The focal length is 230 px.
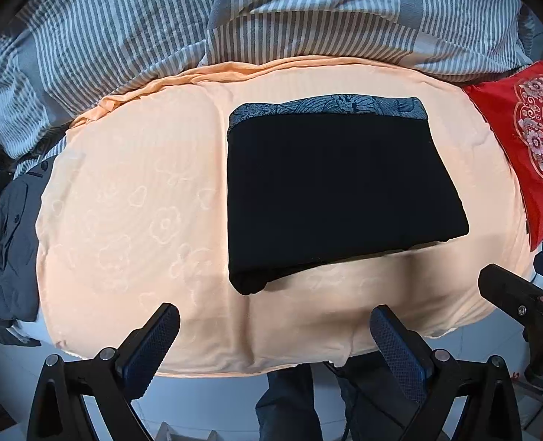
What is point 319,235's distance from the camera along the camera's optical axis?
0.808ft

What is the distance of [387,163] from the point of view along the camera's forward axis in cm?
26.4

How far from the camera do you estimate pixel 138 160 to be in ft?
1.16

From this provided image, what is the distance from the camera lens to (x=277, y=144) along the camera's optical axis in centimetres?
28.1

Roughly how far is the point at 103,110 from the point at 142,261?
1.225ft

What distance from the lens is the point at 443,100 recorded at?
37.3 centimetres

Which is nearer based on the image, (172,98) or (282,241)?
(282,241)

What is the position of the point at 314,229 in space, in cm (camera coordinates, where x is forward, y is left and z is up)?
(24.8, -4.6, -1.0)

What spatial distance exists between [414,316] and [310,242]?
0.718 ft

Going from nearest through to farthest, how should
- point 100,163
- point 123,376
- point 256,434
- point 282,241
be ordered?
point 123,376
point 282,241
point 100,163
point 256,434

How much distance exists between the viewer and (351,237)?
0.24 metres

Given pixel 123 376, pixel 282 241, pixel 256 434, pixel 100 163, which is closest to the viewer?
pixel 123 376

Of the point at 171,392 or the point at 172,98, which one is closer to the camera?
the point at 172,98

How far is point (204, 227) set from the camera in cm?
32.0

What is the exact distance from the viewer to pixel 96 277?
29.2 cm

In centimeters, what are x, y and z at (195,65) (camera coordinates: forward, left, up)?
(37.1, 15.2, 32.0)

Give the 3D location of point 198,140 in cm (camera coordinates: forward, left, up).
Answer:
(36.2, 12.3, 13.8)

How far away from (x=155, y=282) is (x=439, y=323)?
0.47m

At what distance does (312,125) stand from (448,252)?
29.1cm

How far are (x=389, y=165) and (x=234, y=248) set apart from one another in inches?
8.62

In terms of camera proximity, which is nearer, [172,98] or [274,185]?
[274,185]

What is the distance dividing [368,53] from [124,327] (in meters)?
0.69

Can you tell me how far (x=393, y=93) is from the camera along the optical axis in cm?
37.8
